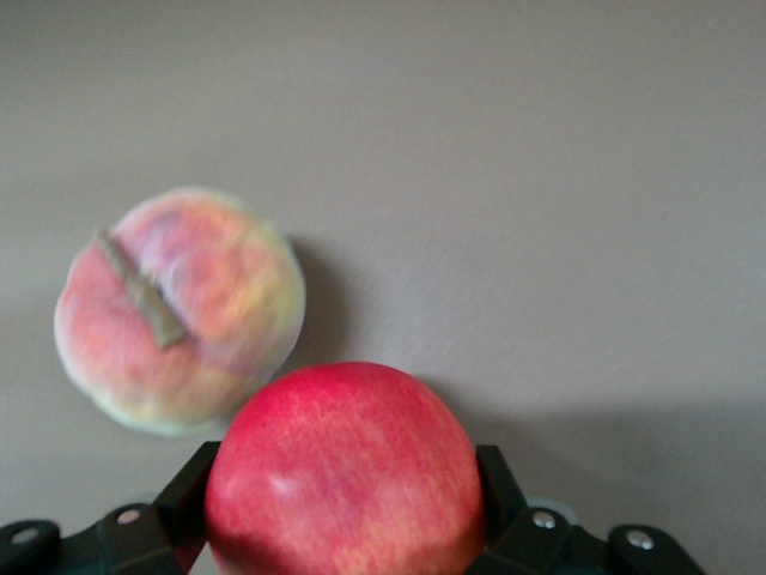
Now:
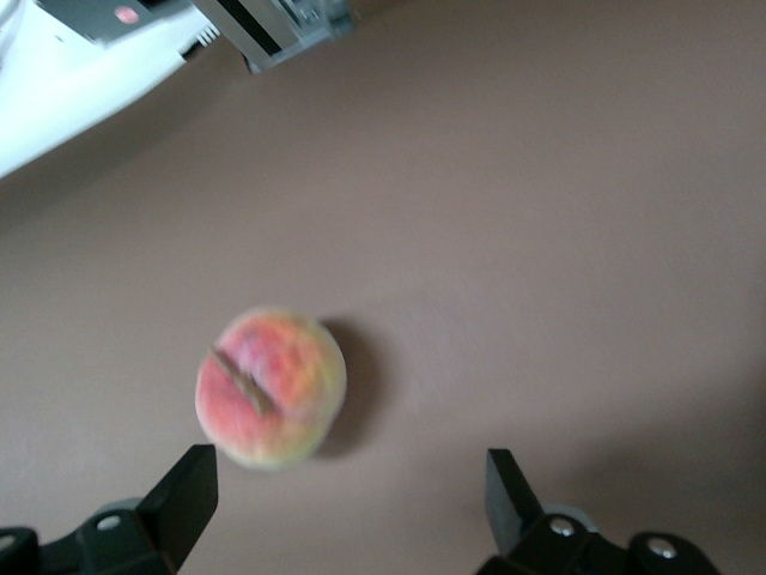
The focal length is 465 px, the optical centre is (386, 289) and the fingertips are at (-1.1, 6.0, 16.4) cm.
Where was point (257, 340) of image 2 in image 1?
[179, 230]
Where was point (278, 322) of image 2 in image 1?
[217, 210]
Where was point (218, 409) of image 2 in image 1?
[91, 326]
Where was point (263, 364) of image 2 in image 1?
[182, 267]
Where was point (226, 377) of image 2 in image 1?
[115, 279]
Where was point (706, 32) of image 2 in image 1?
out of view
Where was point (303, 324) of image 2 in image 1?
[256, 221]
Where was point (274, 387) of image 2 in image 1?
[193, 304]
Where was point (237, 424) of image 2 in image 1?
[118, 355]
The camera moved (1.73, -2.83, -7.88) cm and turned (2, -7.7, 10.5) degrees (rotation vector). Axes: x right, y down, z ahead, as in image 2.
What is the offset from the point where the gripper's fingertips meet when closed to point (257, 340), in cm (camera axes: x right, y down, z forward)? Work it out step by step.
Match in image 1: (179, 230)
Lens distortion: small
Corrected for the turn = (179, 230) rotated by (-2, 7.7, -10.5) degrees = (245, 280)
Parallax in y = 280 - 340 = -60 px
Pixels from centre = 280 - 289 = -9 px
Depth = (focal length * move down - pixels from centre * move ahead) / parallax = (465 * (-2.83) - (-9) * (-7.88)) / (-60) = (-1315.95 - 70.92) / (-60) = -1386.87 / (-60) = 23.1 cm
Right of the camera = (x - centre x) * depth / focal length = (257 - 386) * 23.1 / 465 = -6.4 cm
Down from the camera = (y - centre y) * depth / focal length = (340 - 289) * 23.1 / 465 = 2.5 cm
Offset = (right, down, depth) - fingertips = (-6.4, 2.5, 23.1) - (-1.1, 6.0, 16.4) = (-5.3, -3.5, 6.7) cm
Would the fingertips close on that exact spot? no
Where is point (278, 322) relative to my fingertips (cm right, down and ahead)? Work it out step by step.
Match in image 1: (217, 210)
Lens distortion: small
Corrected for the turn = (217, 210) rotated by (-2, 7.7, -10.5) degrees = (276, 254)
Parallax in y = 254 - 322 = -68 px
Pixels from centre = 254 - 289 = -35 px
Depth = (focal length * move down - pixels from centre * move ahead) / parallax = (465 * (-2.83) - (-35) * (-7.88)) / (-68) = (-1315.95 - 275.8) / (-68) = -1591.75 / (-68) = 23.4 cm
Right of the camera = (x - centre x) * depth / focal length = (278 - 386) * 23.4 / 465 = -5.4 cm
Down from the camera = (y - centre y) * depth / focal length = (322 - 289) * 23.4 / 465 = 1.7 cm
Offset = (right, down, depth) - fingertips = (-5.4, 1.7, 23.4) - (-1.1, 6.0, 16.4) = (-4.3, -4.3, 7.0) cm
Would the fingertips close on that exact spot? no
